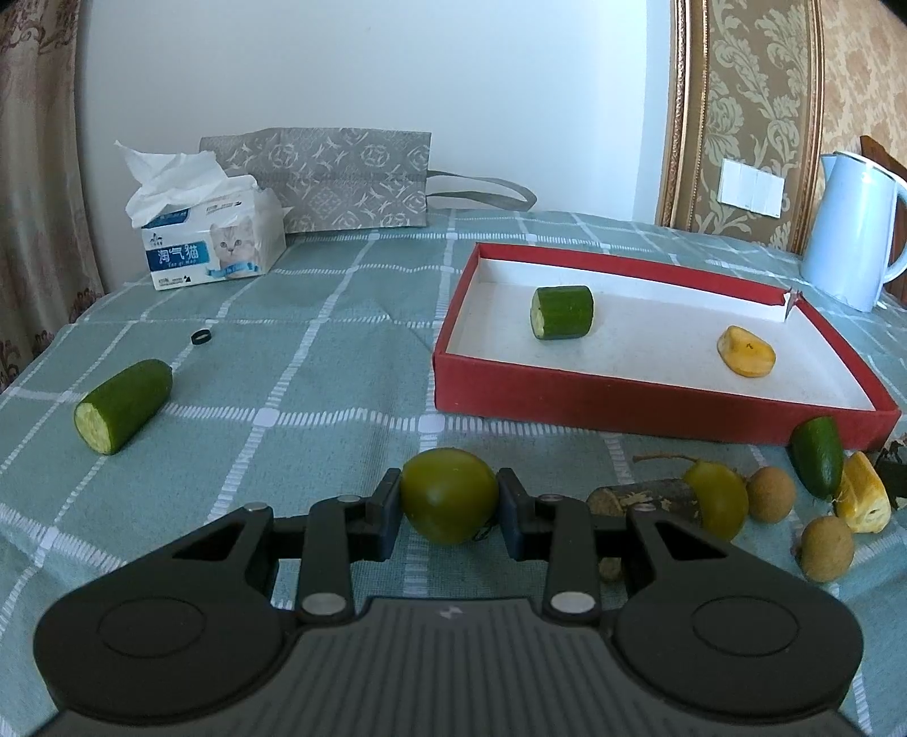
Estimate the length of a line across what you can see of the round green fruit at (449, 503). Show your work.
True size ≈ 3.2 cm
Edge pixels: (449, 448), (449, 544)
Size in pixels = 544 - 448 = 96 px
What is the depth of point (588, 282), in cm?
33.9
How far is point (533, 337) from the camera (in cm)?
27.4
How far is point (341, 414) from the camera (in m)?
0.21
